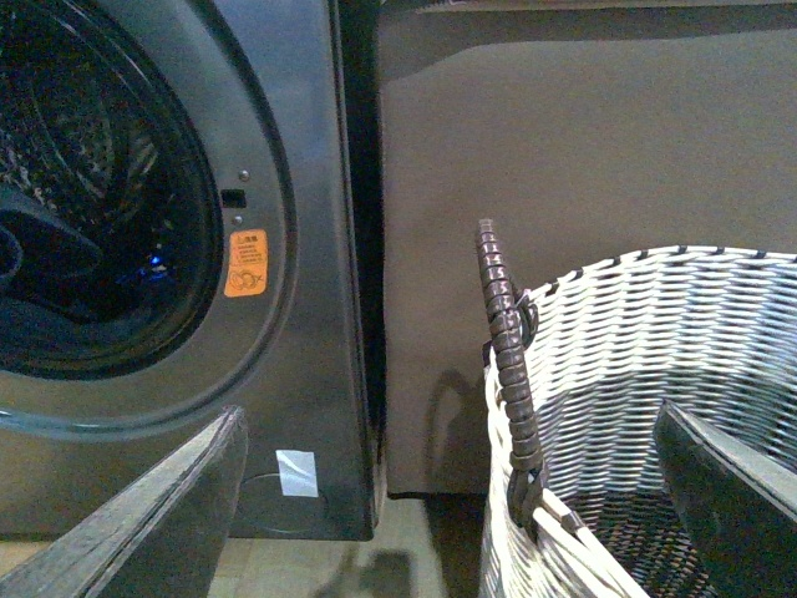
Estimate the distance between the fingertips and the basket handle at (504, 360). Reply in plain English.
Straight-line range from the fingertips to the basket handle at (504, 360): 102 millimetres.
What's the left-right separation from the fingertips to the woven white-grey basket at (649, 400)? Answer in a sentence.
With respect to the gripper tips, the lateral displacement of the woven white-grey basket at (649, 400) is 225 millimetres right.
If the gripper moves 200 millimetres in the direction it points, is it still short of the woven white-grey basket at (649, 400), or not?
Yes
